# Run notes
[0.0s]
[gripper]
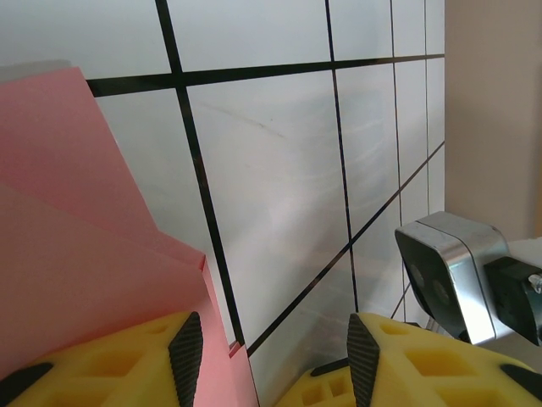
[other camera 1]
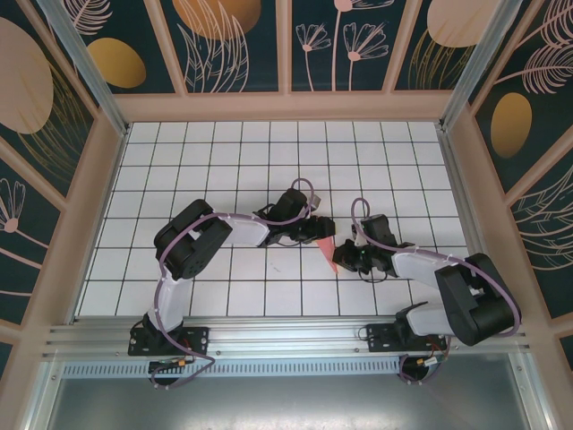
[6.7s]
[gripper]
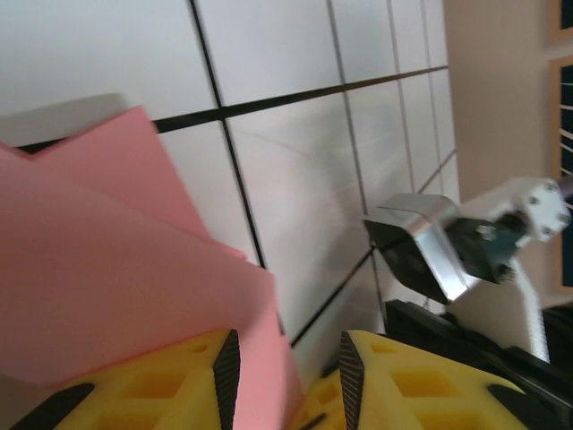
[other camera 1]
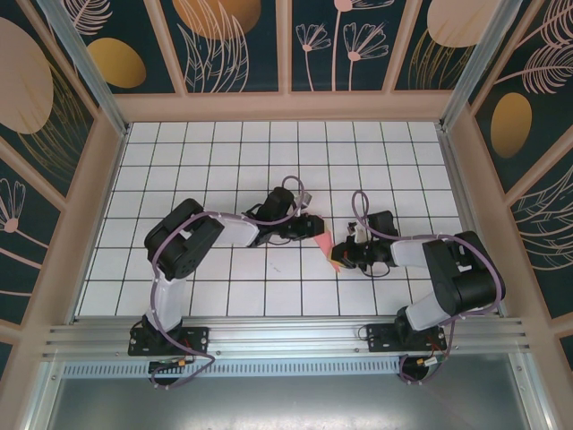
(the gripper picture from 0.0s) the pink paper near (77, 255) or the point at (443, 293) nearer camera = the pink paper near (77, 255)
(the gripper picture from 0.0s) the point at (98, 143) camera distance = 78 mm
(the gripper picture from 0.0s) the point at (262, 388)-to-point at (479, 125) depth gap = 307 mm
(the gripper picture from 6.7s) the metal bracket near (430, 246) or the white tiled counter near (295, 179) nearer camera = the metal bracket
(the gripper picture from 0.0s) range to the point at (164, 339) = 74 mm
